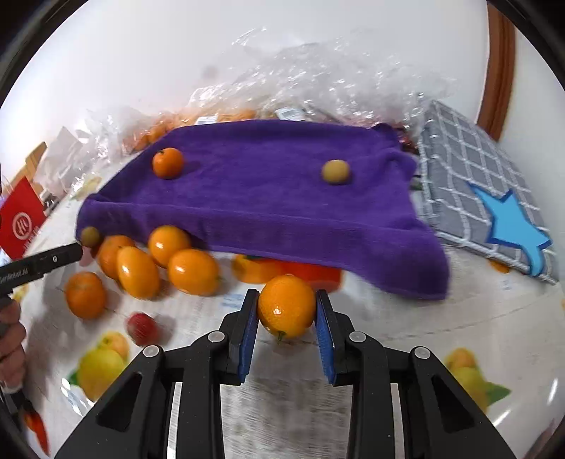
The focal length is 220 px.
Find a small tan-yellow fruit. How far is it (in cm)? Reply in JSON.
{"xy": [336, 171], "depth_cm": 20.7}
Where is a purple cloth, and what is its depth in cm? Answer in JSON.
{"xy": [250, 191], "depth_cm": 21.6}
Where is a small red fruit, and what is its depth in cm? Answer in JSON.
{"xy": [142, 327], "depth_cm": 10.7}
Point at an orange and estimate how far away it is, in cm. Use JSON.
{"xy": [193, 270], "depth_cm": 13.0}
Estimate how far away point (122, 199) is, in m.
0.212
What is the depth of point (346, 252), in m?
0.140
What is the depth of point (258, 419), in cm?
8.7
